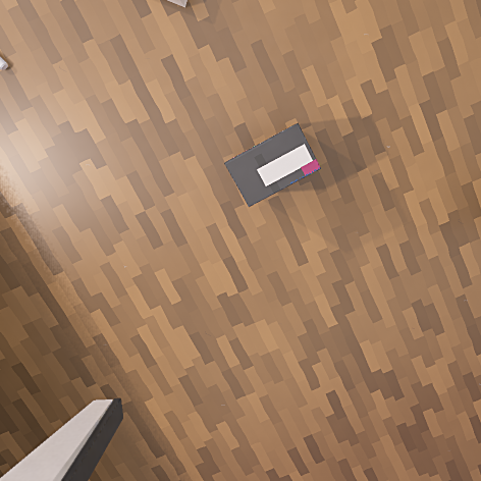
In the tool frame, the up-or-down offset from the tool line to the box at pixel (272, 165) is 4 cm up.
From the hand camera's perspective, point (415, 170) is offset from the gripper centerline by 3 cm up.
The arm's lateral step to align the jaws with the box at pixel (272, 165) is 2 cm left.
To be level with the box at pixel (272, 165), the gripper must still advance 30 cm.
